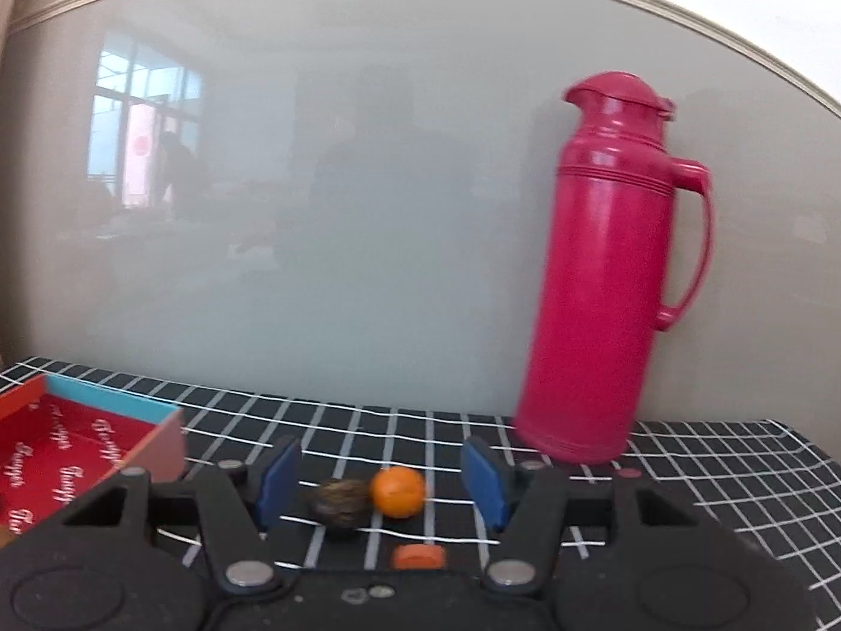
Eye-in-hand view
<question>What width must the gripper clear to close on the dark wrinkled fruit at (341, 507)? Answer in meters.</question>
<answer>0.04</answer>
